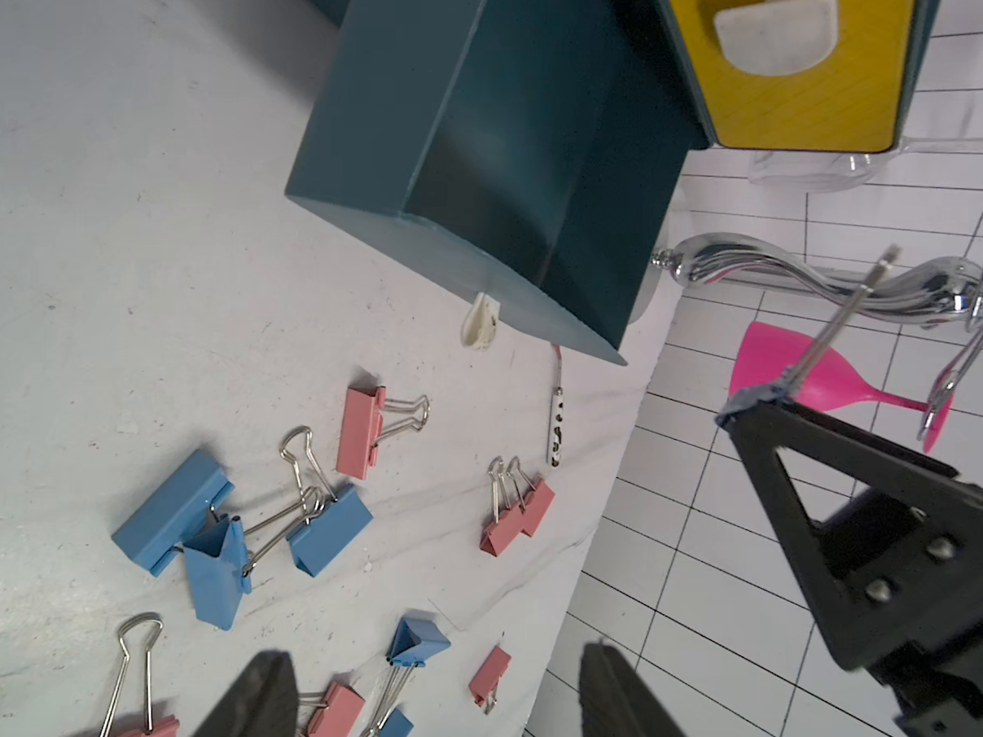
left/right distance from the fingertips to the pink clip at (332, 721)
(Unit: centimetres) Spell it out.
Answer:
Left six centimetres
How much further along its pointing direction must the tool tip go to reach the level of the pink clip at (332, 721) (centimetres)? Spell it out.
Answer:
Seventeen centimetres
In the gripper's camera frame: up or down to point at the pink clip at (332, 721)?
Answer:
Down
